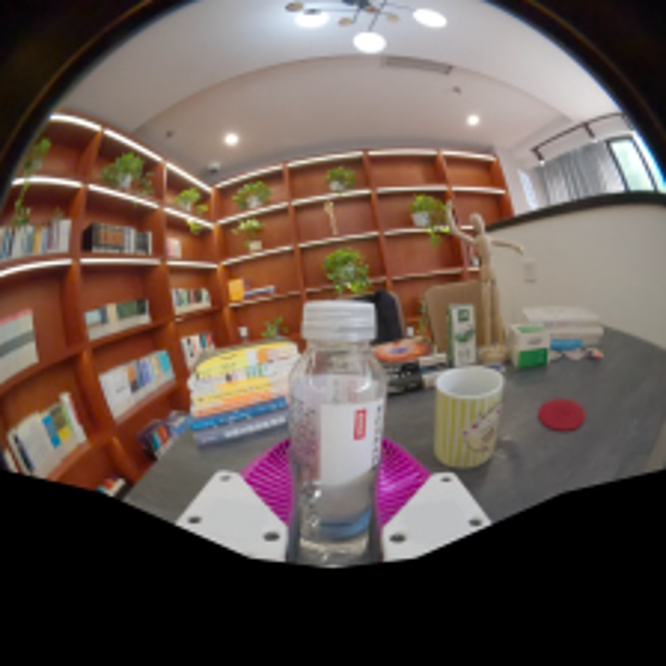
depth reading for the spot at pixel (x=173, y=486) = 0.25 m
the spot at pixel (x=129, y=426) distance from lens = 1.18 m
camera range to the spot at pixel (x=420, y=242) = 2.45 m
